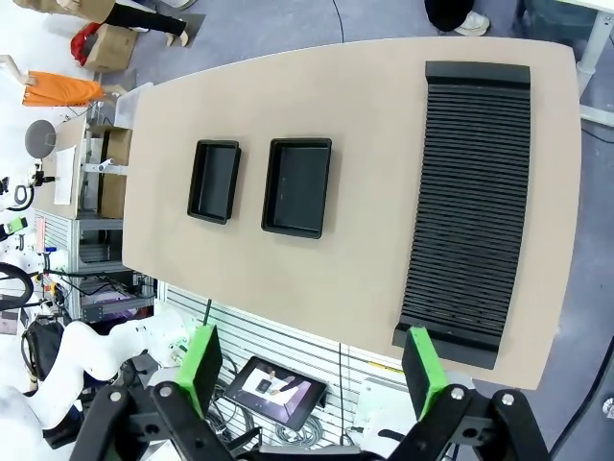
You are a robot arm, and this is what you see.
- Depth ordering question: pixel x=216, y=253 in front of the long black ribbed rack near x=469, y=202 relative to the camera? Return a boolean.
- False
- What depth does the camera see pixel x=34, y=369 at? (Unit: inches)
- Its depth is about 61.4 inches.
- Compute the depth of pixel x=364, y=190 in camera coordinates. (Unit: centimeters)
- Around 61.7 centimeters.
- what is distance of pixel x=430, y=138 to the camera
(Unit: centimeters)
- About 53.0 centimeters from the camera.
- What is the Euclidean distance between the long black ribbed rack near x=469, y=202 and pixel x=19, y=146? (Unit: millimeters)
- Close to 3603 millimeters.
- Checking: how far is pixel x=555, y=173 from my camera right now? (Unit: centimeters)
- Depth: 44.1 centimeters.
